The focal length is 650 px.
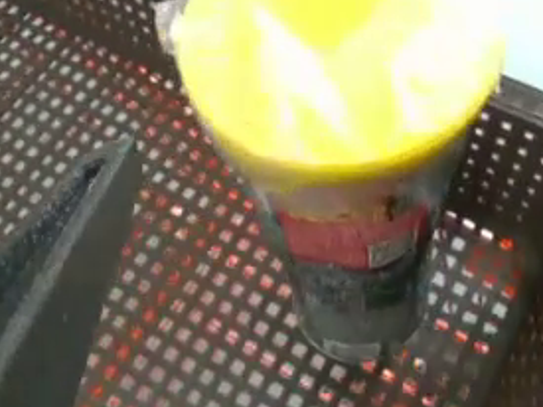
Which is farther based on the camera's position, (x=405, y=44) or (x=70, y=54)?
(x=70, y=54)

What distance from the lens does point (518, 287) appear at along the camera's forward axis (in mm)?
329

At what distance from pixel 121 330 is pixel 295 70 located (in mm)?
251

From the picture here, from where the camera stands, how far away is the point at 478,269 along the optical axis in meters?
0.337

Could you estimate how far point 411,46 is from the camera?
133 mm

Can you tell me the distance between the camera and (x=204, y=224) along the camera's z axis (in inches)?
14.55

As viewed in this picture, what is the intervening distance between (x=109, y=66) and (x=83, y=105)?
0.033 m

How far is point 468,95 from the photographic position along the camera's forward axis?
0.417 ft

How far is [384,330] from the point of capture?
0.783 ft

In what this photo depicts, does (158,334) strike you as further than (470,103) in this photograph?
Yes

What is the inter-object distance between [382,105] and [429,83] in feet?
0.035

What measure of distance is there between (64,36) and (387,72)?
0.361 metres

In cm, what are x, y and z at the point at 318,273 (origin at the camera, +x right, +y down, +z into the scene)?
(1.4, 2.0, 18.6)

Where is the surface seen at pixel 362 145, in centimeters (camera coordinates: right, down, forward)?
(1.8, -1.2, 12.7)

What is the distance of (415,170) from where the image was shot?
134mm

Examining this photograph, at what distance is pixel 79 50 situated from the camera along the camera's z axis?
0.437 m

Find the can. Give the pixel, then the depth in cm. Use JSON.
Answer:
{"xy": [340, 137], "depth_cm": 12.8}
